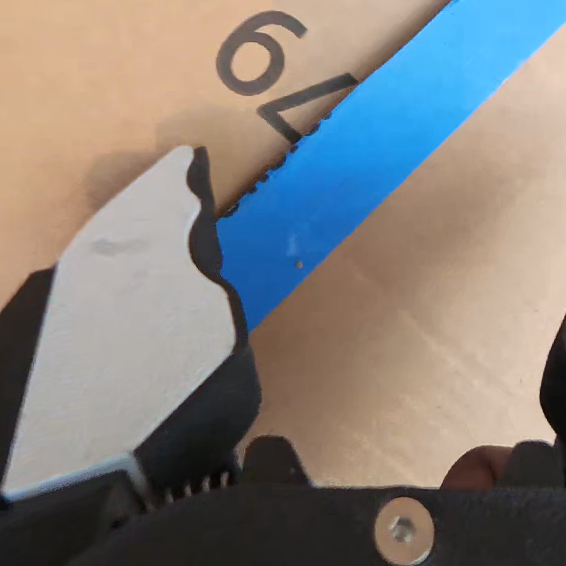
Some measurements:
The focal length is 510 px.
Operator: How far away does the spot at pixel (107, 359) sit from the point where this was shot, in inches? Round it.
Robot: 3 inches
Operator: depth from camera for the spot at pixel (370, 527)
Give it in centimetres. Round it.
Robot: 6 centimetres
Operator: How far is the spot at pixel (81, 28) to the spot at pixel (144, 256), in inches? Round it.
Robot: 3 inches
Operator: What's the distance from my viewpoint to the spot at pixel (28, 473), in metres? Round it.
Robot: 0.07 metres
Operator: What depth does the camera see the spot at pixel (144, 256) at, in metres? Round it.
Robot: 0.10 metres
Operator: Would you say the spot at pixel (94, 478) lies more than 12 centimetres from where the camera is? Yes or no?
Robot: no
